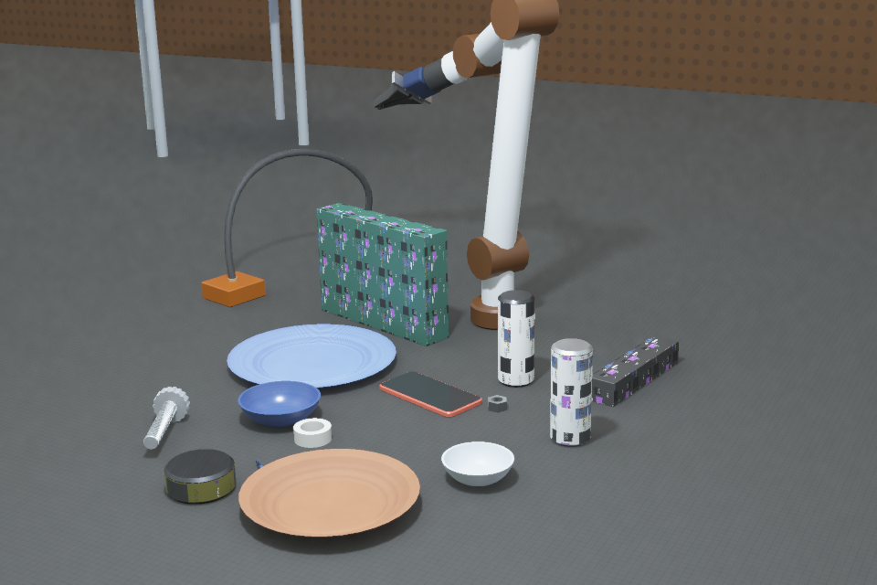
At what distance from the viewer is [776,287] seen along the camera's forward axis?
2.165m

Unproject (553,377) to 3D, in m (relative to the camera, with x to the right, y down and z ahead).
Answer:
(0.148, 0.110, 1.573)

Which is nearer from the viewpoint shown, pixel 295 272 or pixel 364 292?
pixel 364 292

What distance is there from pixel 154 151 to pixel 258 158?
317mm

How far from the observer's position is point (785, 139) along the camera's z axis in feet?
10.802

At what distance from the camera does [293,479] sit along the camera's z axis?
4.932 feet

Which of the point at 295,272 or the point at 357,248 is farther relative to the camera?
the point at 295,272

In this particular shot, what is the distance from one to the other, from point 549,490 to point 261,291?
0.850 m

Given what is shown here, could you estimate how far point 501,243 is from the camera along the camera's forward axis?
1.955 meters

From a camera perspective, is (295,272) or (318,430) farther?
(295,272)

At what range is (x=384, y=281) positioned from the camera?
1.963m

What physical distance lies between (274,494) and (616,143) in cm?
204.6

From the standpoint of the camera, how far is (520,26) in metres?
1.773

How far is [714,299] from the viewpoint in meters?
2.113

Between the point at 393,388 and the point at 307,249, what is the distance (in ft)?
2.394

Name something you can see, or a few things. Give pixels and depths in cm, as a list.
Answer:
- bowl [478, 462]: 153.9 cm
- phone [431, 394]: 173.8 cm

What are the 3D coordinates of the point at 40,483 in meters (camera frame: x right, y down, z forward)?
(-0.496, 0.239, 1.524)

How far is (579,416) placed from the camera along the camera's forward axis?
61.99 inches
